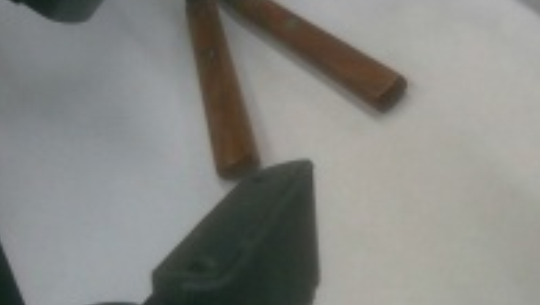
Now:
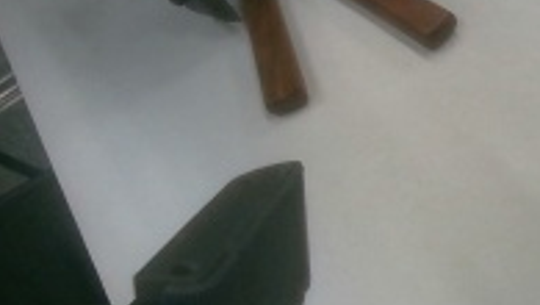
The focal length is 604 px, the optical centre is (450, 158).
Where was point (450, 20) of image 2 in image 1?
[400, 83]
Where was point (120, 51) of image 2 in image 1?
[69, 114]
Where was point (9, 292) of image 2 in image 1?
out of view
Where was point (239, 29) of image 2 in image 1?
[191, 92]
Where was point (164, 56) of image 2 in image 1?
[115, 119]
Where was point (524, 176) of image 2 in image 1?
[473, 241]
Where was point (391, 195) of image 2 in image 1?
[341, 263]
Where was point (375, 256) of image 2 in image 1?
out of view
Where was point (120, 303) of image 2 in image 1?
out of view
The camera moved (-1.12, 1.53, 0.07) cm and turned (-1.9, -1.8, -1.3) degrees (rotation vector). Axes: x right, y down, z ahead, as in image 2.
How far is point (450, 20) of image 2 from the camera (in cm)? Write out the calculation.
In image 1: (400, 83)
Lens distortion: small
With the camera's turn undone = (400, 83) rotated by (1.9, 1.8, 1.3) degrees = (421, 62)
Disparity in y = 62 - 20 = 42 px
Pixels from centre = 62 - 158 = -96 px
Depth = (focal length * move down - pixels from centre * move ahead) / disparity = (604 * 1.53 - (-96) * 0.07) / 42 = (924.12 - (-6.72)) / 42 = 930.84 / 42 = 22.2 cm
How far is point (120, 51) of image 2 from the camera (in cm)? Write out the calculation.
In image 1: (69, 114)
Lens distortion: small
With the camera's turn undone = (69, 114) rotated by (1.9, 1.8, 1.3) degrees = (95, 87)
Disparity in y = 87 - 51 = 36 px
Pixels from centre = 87 - 158 = -71 px
Depth = (focal length * move down - pixels from centre * move ahead) / disparity = (604 * 1.53 - (-71) * 0.07) / 36 = (924.12 - (-4.97)) / 36 = 929.09 / 36 = 25.8 cm
